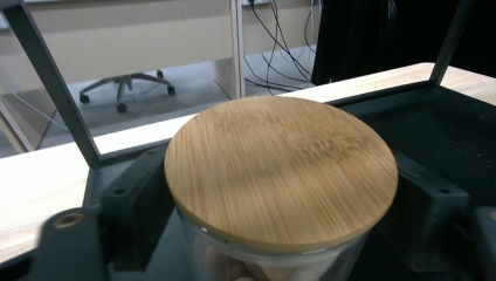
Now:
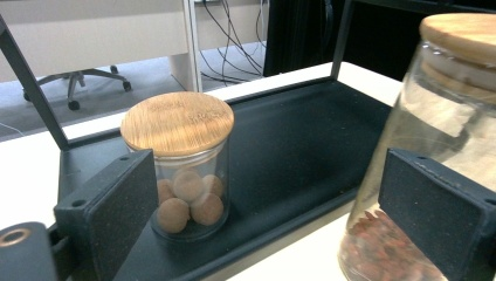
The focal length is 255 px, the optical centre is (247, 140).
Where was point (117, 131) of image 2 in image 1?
[159, 146]
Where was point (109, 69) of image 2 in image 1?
[155, 74]
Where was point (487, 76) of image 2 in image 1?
out of view
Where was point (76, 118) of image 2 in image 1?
[123, 121]
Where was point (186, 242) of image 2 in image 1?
out of view
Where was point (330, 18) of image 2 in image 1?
[393, 17]
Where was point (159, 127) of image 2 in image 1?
[244, 167]
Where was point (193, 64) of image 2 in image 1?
[237, 70]
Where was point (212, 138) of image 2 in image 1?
[373, 208]
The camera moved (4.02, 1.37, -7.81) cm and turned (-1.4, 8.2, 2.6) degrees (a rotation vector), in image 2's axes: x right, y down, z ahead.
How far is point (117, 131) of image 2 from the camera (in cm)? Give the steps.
In image 1: (159, 146)
Lens distortion: small
Without the rotation = (159, 146) rotated by (1.4, -8.2, -2.6) degrees = (116, 145)
Shift in y = 145 - 131 = 14 px
Pixels from centre = 145 - 140 = 5 px
Depth = (focal length * move down - pixels from centre * move ahead) / shift = (255 * 1.37 - 5 * (-7.81)) / 14 = (349.35 - (-39.05)) / 14 = 388.4 / 14 = 27.7 cm
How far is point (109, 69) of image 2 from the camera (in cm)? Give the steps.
In image 1: (155, 74)
Lens distortion: small
Without the rotation = (155, 74) rotated by (1.4, -8.2, -2.6) degrees = (107, 68)
Shift in x = 107 - 109 = -2 px, too small to triangulate
Depth: about 197.5 cm
